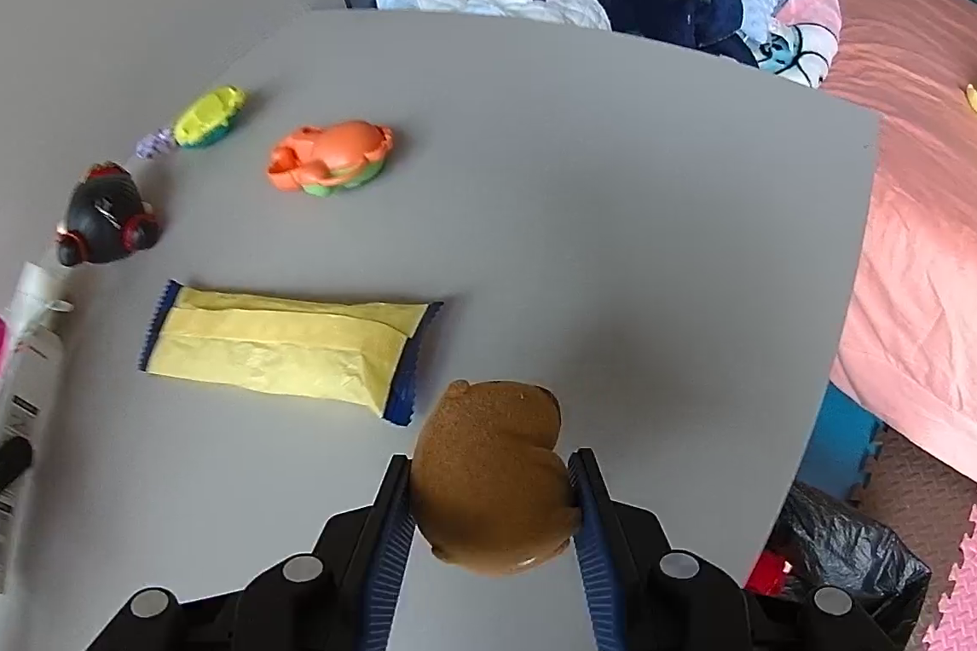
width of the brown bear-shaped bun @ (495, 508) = 3.3 centimetres
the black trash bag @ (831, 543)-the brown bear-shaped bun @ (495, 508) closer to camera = The brown bear-shaped bun
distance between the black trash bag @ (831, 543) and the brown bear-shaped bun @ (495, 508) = 69.8 centimetres
